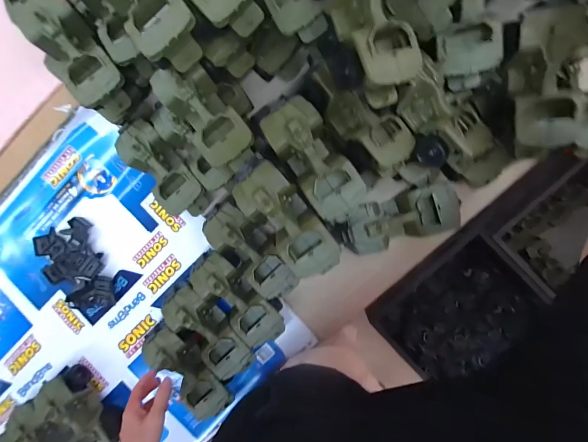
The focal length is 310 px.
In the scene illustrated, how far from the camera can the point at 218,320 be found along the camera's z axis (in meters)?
0.57

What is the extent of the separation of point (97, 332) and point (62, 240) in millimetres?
195

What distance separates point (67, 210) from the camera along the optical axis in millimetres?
620

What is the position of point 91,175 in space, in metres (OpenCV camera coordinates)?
(-0.412, -0.093, 0.625)

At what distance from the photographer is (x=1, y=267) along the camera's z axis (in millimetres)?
623

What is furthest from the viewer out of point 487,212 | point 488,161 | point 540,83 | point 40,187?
point 487,212

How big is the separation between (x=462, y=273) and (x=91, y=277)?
1035mm

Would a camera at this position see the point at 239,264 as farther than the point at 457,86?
Yes

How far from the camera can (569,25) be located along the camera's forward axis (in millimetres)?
395

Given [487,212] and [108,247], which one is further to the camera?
[487,212]

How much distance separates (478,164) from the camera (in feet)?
1.65

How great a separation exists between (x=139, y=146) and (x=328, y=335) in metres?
0.47

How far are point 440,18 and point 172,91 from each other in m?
0.38

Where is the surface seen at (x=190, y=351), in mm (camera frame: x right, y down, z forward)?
(-193, 241, 577)

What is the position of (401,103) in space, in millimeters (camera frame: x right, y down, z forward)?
(148, -162, 436)

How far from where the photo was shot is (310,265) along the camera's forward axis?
0.45 m

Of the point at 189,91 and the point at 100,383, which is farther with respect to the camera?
the point at 100,383

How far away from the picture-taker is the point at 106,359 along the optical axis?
62.4 cm

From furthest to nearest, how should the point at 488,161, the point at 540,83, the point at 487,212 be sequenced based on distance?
the point at 487,212 > the point at 488,161 > the point at 540,83

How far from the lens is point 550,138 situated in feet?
1.36

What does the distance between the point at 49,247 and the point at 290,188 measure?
19.71 inches

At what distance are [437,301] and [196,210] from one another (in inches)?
33.94

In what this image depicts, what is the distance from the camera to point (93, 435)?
0.55m
